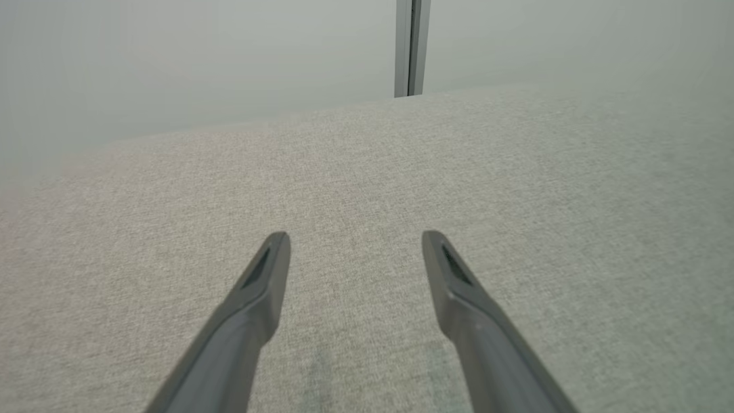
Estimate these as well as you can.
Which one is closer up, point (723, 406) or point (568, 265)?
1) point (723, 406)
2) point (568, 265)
1
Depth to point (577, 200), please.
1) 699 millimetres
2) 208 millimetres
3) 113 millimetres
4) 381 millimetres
2
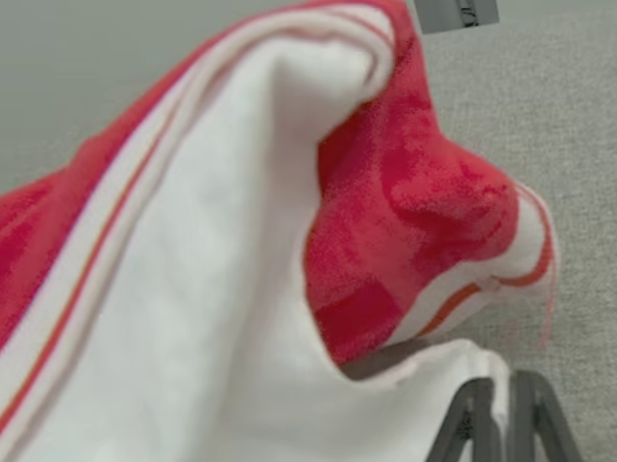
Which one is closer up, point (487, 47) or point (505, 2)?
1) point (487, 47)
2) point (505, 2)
1
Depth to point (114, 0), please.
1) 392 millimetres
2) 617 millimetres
2
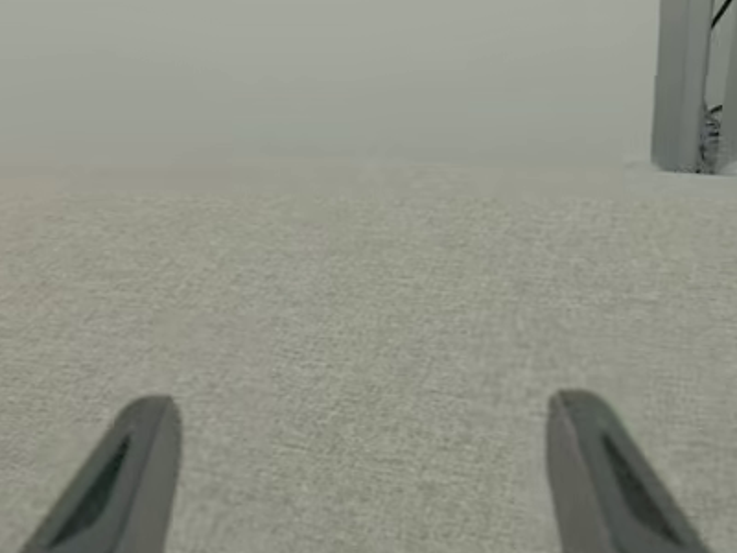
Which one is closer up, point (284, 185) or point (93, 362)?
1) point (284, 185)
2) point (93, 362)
2
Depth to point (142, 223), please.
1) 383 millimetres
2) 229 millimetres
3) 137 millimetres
1
